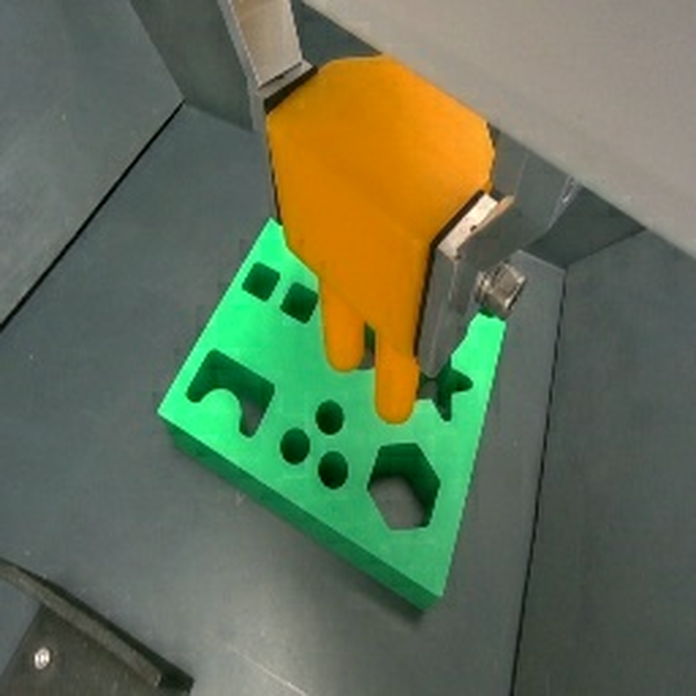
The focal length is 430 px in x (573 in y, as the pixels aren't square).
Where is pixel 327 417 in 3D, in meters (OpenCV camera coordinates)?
(-0.010, 0.042, 0.348)

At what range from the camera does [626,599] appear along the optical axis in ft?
0.902

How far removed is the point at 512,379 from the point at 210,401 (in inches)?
10.90

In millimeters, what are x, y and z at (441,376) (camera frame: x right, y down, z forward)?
(90, 19, 377)

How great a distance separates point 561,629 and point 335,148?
11.74 inches

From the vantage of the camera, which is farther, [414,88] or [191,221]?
[191,221]

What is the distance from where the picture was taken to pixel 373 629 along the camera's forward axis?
1.029 feet

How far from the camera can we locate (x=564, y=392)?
386 millimetres

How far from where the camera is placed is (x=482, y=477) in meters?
0.365

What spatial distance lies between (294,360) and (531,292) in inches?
10.54

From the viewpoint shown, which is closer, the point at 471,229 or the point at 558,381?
the point at 471,229

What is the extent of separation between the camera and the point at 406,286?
5.07 inches

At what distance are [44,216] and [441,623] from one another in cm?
46.7

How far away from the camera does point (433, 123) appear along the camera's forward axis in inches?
5.38

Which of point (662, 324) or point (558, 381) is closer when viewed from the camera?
point (662, 324)

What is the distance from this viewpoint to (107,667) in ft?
0.950

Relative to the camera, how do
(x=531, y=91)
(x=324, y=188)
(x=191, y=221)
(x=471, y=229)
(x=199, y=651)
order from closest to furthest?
(x=531, y=91) < (x=471, y=229) < (x=324, y=188) < (x=199, y=651) < (x=191, y=221)

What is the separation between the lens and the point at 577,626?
0.288m

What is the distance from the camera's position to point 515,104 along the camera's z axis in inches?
2.61

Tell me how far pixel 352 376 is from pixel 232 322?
0.350ft

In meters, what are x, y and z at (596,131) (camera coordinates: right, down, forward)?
(0.037, -0.023, 0.060)

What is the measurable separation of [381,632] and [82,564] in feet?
0.755

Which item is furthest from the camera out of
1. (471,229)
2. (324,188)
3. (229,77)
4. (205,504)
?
(229,77)
